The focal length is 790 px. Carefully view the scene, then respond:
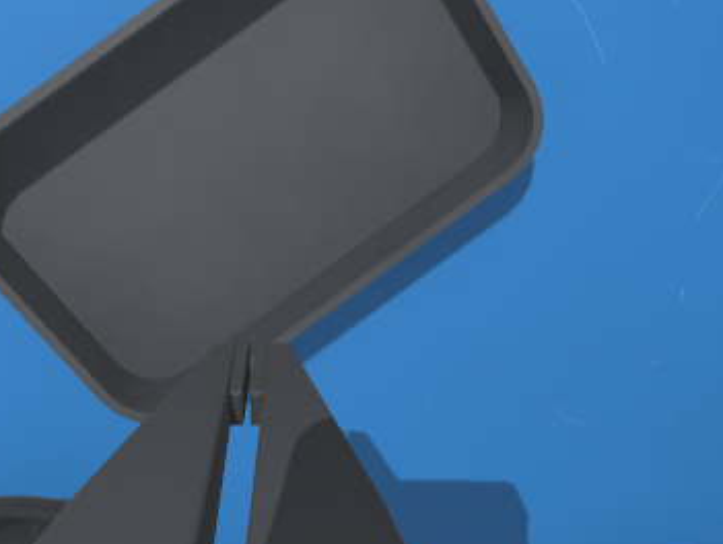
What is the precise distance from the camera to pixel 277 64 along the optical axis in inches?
9.55

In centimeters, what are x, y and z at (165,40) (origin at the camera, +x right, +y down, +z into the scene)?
(-5.8, -6.9, 23.4)

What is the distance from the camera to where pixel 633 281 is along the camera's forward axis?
29.5 centimetres

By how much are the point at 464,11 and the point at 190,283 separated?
120 millimetres

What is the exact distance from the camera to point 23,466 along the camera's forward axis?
26.4 centimetres

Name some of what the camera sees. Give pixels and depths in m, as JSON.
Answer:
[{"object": "tray", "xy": [248, 143], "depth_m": 0.247}]

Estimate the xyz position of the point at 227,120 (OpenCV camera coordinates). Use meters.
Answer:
(-0.041, -0.047, 0.244)

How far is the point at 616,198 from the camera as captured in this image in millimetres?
284

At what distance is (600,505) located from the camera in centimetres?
32.0

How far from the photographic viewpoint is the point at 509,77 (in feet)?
0.789

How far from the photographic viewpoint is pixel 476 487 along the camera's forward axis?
0.305 meters

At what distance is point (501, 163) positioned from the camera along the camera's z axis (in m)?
0.248
